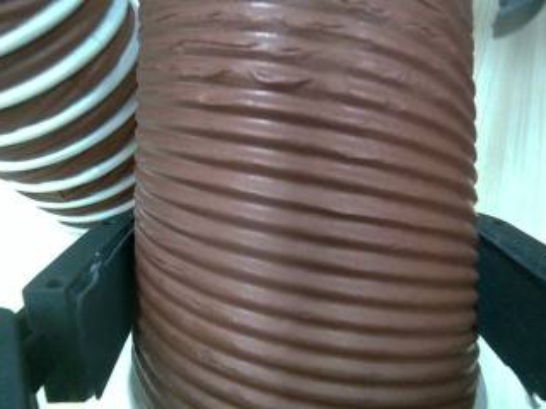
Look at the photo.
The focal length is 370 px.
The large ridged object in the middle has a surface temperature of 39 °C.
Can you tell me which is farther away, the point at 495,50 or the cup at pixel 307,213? The point at 495,50
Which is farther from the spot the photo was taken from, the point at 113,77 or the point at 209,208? The point at 113,77
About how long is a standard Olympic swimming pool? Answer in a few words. 50 metres
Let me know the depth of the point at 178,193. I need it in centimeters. 6.5 cm
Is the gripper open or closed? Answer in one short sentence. The gripper is open, with its jaws apart on either side of a ridged object.
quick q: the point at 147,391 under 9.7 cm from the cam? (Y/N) Y
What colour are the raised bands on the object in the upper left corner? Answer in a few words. White or off-white
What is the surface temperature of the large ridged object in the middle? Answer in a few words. 39 °C
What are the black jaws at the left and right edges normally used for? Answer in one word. Gripping
